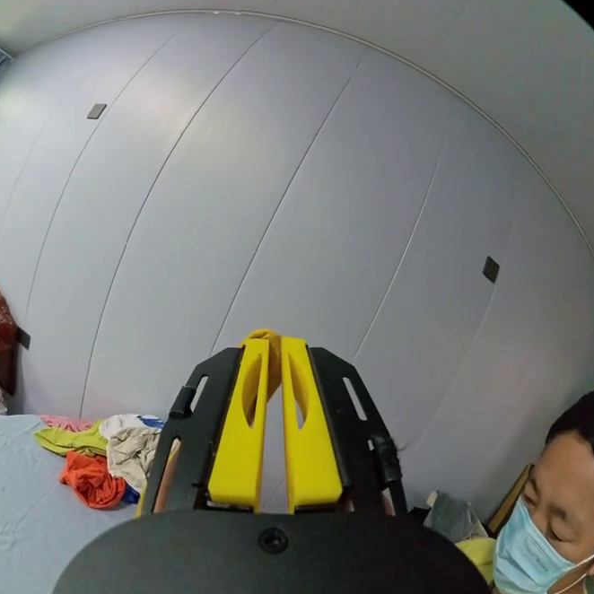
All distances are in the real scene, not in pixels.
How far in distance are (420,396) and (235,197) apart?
1.22 meters

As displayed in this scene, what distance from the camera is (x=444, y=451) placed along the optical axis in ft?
3.60

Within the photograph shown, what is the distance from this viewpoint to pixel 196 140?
97.1cm

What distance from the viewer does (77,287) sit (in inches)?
36.39

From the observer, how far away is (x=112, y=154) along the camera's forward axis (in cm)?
92.9

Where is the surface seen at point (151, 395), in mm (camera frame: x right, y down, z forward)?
(-662, 426, 966)

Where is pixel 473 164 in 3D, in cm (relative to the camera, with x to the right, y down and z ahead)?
(95.7, -75.7, 111.5)

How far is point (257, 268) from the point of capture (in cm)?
101.2

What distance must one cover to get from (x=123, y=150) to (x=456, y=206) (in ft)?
5.26

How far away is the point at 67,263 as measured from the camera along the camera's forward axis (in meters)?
0.92

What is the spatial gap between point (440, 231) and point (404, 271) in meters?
0.29

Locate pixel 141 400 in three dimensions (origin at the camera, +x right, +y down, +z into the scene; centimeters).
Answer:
(-72.0, 45.6, 96.0)

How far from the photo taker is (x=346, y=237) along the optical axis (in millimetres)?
1046

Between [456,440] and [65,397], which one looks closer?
[65,397]

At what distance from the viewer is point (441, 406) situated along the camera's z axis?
1.10m

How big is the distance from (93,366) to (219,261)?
0.80 m

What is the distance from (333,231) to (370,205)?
0.21 m

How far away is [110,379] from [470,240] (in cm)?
187.3

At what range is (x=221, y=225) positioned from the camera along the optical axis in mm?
994
